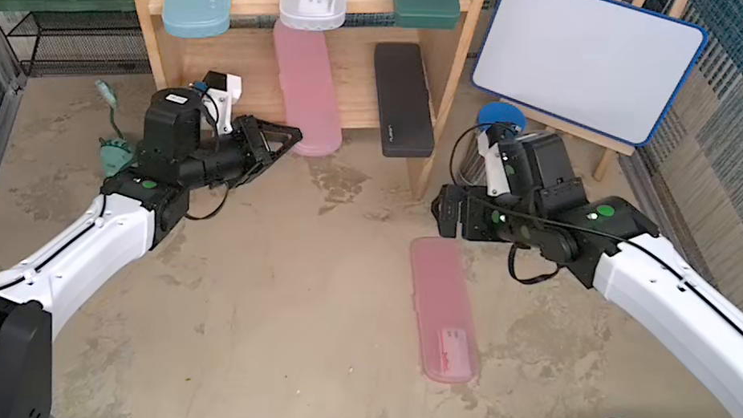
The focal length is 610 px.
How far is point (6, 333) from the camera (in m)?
0.445
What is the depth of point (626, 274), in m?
0.529
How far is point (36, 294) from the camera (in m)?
0.477
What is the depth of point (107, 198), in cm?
61.7
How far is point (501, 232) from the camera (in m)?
0.706
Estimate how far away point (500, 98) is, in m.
1.066
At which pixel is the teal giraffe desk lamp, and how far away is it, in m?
(107, 94), 0.874 m
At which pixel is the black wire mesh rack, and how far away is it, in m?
(46, 41), 1.207 m
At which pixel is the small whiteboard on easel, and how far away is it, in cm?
(596, 72), 92.9 cm
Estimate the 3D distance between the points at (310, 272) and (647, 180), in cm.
65.2
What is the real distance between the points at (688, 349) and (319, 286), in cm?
53.2
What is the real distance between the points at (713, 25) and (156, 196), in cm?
87.6
